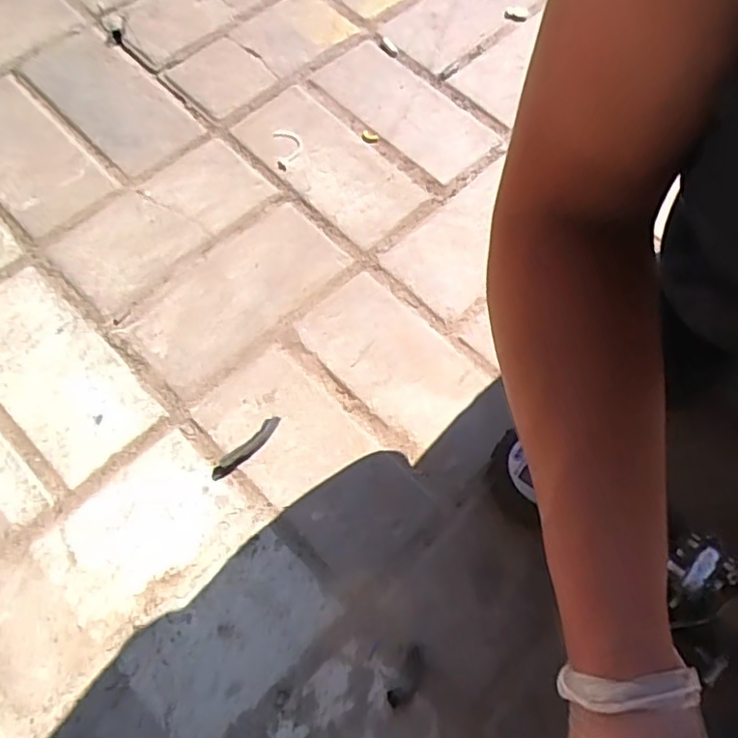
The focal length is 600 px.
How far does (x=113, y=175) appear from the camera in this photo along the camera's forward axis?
1.768 feet

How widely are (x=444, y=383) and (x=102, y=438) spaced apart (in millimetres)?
262

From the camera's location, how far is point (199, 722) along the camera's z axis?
1.234 ft

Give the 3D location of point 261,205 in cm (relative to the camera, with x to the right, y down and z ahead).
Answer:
(-9.5, -14.5, 53.2)

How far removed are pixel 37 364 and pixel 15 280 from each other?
3.22 inches

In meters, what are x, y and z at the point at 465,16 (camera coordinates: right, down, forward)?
(0.102, -0.372, 0.636)

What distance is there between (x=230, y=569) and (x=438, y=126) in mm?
435

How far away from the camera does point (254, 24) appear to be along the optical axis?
1.964 ft

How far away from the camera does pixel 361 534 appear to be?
424 mm

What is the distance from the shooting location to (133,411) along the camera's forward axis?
45.6 centimetres

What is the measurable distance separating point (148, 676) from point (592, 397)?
323 millimetres

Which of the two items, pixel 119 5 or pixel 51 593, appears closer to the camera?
pixel 51 593

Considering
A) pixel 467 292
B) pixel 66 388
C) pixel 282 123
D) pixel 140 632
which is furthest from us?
pixel 282 123

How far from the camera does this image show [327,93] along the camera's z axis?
579 millimetres

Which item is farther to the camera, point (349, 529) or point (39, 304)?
point (39, 304)

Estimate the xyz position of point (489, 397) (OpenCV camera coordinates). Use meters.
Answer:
(0.094, 0.022, 0.469)

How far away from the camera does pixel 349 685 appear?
0.391 metres

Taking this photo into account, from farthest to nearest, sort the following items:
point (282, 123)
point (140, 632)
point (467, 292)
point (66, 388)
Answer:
point (282, 123), point (467, 292), point (66, 388), point (140, 632)

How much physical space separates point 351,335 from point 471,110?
0.269 m

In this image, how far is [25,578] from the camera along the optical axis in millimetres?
403

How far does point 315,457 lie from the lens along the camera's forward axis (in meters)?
0.447

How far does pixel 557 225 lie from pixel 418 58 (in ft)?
1.360

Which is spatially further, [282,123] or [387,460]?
[282,123]
